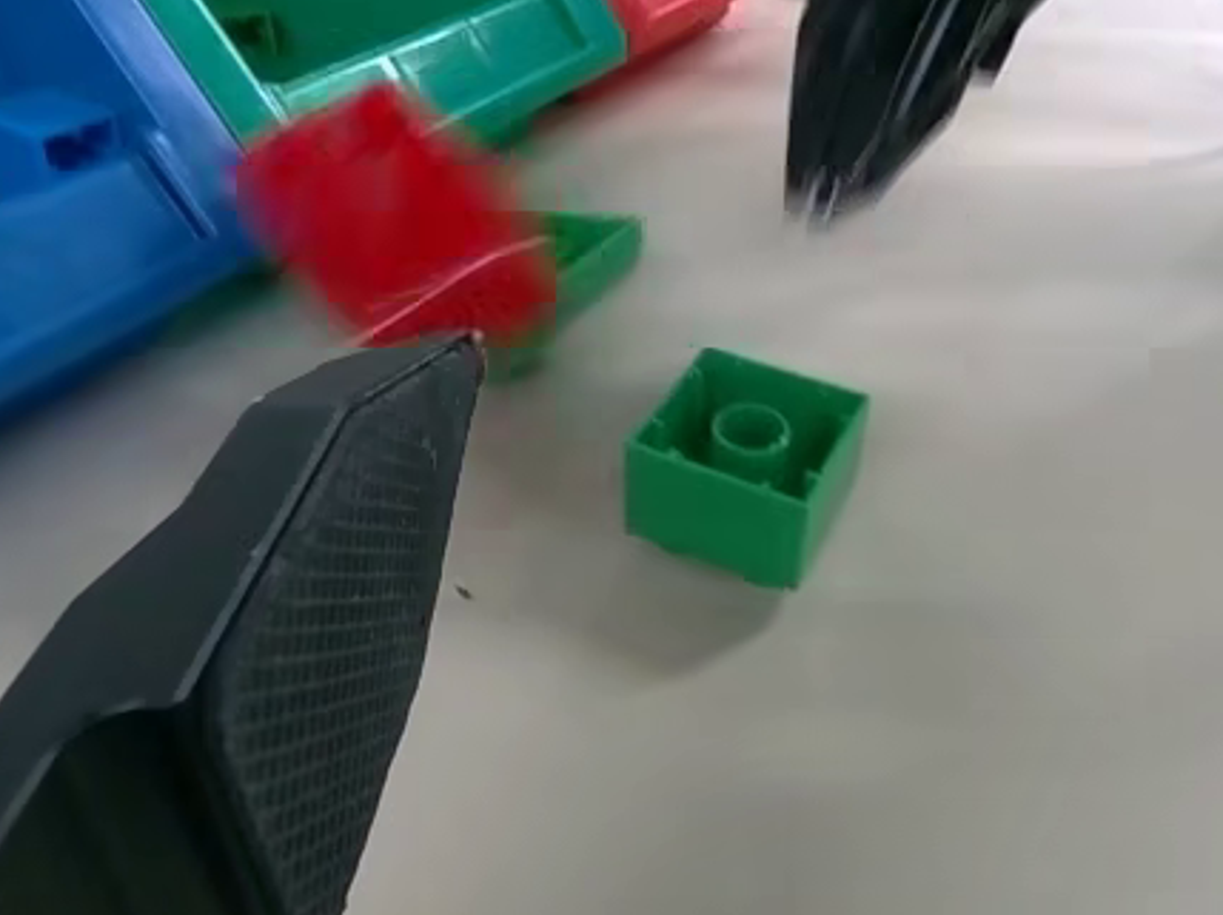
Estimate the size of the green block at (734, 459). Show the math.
True span ≈ 3.5 cm
Edges: (645, 426), (842, 501)
Span in pixels = √((842 - 645)² + (501 - 426)²) = 211 px
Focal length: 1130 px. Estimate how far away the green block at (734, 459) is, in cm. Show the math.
Depth = focal length · true span / span in pixels = 1130 · 3.5 / 211 = 18.7 cm
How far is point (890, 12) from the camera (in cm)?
20.6
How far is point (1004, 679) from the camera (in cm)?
16.5
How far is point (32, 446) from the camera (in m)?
0.19
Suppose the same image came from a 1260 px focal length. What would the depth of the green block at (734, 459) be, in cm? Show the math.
Depth = focal length · true span / span in pixels = 1260 · 3.5 / 211 = 20.9 cm
